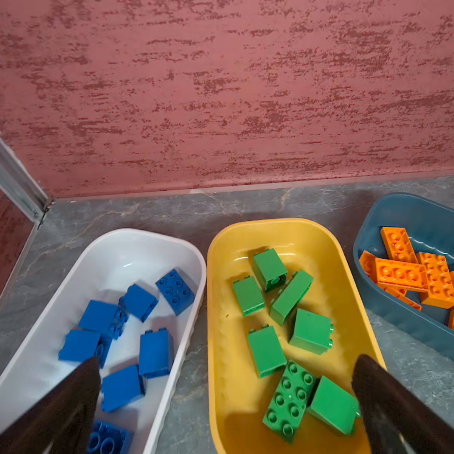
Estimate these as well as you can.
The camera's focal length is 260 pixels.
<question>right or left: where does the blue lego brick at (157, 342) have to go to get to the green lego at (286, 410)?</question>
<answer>right</answer>
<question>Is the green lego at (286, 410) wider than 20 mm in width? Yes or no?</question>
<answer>Yes.</answer>
